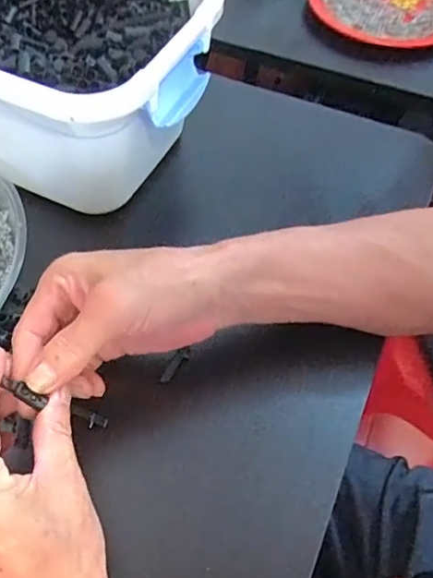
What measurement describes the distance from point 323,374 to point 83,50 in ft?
0.94

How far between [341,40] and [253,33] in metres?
0.09

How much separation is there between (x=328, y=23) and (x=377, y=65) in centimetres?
7.3

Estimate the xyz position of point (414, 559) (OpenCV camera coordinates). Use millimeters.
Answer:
(175, 245, 482)

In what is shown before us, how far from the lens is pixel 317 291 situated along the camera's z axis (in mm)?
338

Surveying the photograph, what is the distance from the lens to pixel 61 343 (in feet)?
0.87

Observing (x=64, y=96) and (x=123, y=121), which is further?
(x=123, y=121)

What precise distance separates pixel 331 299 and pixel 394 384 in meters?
0.46

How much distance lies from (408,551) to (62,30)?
540mm

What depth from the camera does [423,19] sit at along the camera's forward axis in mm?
647

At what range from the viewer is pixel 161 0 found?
430mm

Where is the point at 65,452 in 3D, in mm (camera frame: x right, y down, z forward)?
(-77, 84, 253)

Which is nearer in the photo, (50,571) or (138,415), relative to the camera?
(50,571)

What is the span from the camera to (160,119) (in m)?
0.38

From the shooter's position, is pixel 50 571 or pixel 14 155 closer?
pixel 50 571

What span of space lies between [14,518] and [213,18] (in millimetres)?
365

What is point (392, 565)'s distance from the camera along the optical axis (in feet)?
1.59

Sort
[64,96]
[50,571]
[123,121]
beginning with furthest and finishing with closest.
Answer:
[123,121]
[64,96]
[50,571]

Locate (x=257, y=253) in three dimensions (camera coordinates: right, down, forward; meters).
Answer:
(0.021, -0.019, 0.313)

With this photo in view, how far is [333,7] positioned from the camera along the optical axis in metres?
0.65

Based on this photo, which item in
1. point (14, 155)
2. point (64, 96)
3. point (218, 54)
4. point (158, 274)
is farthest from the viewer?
point (218, 54)

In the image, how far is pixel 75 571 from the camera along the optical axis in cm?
22.2

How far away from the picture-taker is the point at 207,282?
29.3 cm
